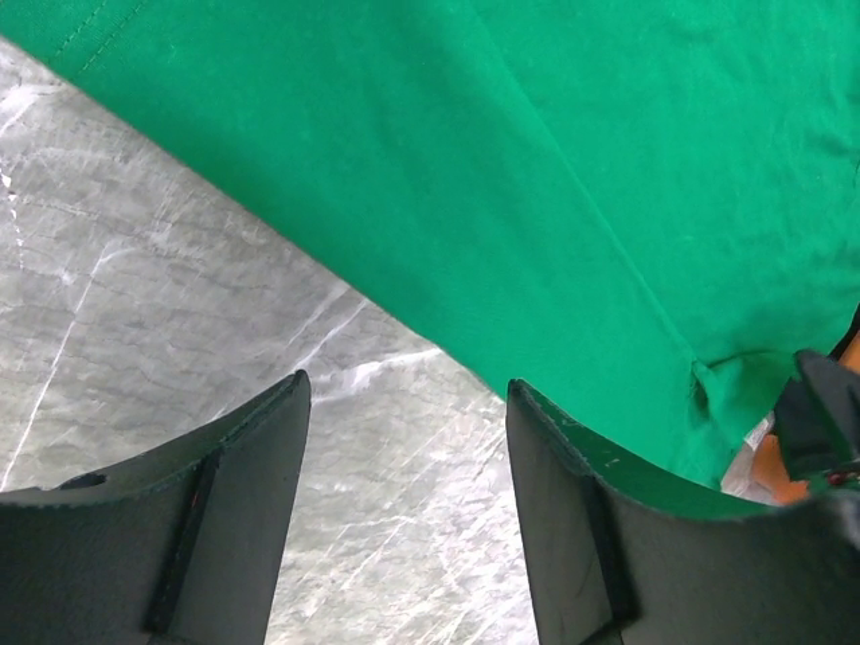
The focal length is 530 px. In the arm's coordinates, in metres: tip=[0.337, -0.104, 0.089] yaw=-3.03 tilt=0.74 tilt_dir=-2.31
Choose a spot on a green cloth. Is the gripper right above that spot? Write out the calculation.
Green cloth: at (598, 195)
Going straight down, the gripper lands at: (303, 303)
Offset right in the image: about 0.161 m
Offset up in the image: about 0.028 m
Image right, in the arm's axes = (cos(yaw), sin(yaw)) = (cos(-3.03), sin(-3.03)) = (-0.994, -0.111)
Image up, in the arm's axes = (-sin(yaw), cos(yaw)) = (0.111, -0.994)
Move = offset right * image right + offset up * image up = 0.161 * (-0.994, -0.111) + 0.028 * (0.111, -0.994) = (-0.157, -0.046) m
Goal = tip + move = (0.337, -0.104) + (-0.157, -0.046) = (0.180, -0.150) m
Distance to move = sqrt((-0.157)^2 + (-0.046)^2) = 0.164 m
Lined up (within 0.02 m)? 0.164 >= 0.02, so no
